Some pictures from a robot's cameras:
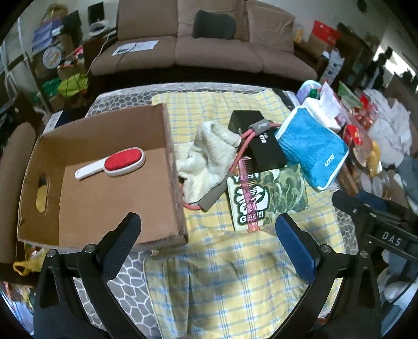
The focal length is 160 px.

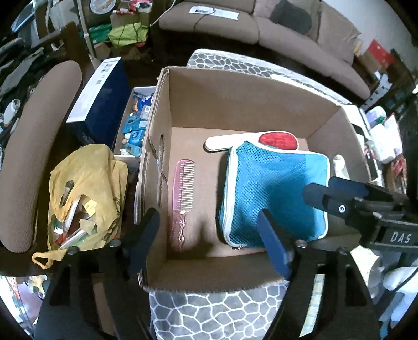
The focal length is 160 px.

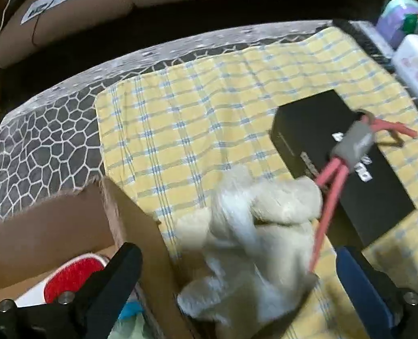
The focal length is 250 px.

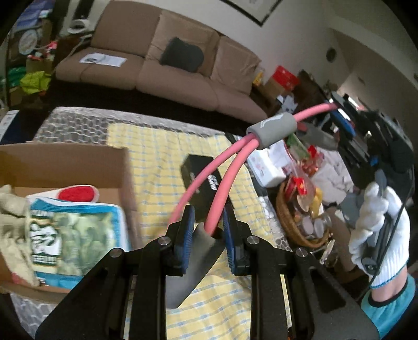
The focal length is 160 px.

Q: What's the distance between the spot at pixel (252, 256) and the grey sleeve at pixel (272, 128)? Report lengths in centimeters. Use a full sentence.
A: The distance separating the spot at pixel (252, 256) and the grey sleeve at pixel (272, 128) is roughly 10.9 cm.
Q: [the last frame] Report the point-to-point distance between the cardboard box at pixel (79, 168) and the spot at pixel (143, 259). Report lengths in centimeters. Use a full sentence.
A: A straight line from the cardboard box at pixel (79, 168) to the spot at pixel (143, 259) would be 30.2 cm long.
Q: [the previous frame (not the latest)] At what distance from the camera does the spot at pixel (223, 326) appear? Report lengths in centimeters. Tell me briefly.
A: The depth of the spot at pixel (223, 326) is 19.5 cm.
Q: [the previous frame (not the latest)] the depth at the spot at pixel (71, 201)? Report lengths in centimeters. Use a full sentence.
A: From where the picture was taken, the spot at pixel (71, 201) is about 16.4 cm away.
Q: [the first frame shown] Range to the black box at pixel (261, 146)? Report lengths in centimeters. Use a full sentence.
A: The range from the camera to the black box at pixel (261, 146) is 36.2 cm.
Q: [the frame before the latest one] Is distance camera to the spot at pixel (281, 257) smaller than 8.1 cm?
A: no
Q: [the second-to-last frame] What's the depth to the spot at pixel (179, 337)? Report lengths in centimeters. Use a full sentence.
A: Looking through the camera, the spot at pixel (179, 337) is about 13.3 cm away.
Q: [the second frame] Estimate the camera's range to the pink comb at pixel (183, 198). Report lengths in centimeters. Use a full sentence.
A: The pink comb at pixel (183, 198) appears at a camera distance of 26.3 cm.
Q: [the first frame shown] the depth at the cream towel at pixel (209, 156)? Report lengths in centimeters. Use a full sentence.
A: The depth at the cream towel at pixel (209, 156) is 32.6 cm.
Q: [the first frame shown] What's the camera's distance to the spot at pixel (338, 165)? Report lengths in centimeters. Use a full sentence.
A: Relative to the camera, the spot at pixel (338, 165) sits at a depth of 36.5 cm.
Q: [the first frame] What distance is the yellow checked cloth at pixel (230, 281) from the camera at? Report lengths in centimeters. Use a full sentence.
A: The range from the camera to the yellow checked cloth at pixel (230, 281) is 22.2 cm.
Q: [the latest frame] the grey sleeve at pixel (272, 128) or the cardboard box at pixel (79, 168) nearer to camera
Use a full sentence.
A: From the camera's viewpoint, the closer of the grey sleeve at pixel (272, 128) and the cardboard box at pixel (79, 168) is the grey sleeve.
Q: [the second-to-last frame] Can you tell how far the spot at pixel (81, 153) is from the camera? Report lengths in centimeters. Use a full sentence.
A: The spot at pixel (81, 153) has a depth from the camera of 34.2 cm.
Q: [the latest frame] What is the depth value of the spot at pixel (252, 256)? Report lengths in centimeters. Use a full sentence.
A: Relative to the camera, the spot at pixel (252, 256) sits at a depth of 7.0 cm.
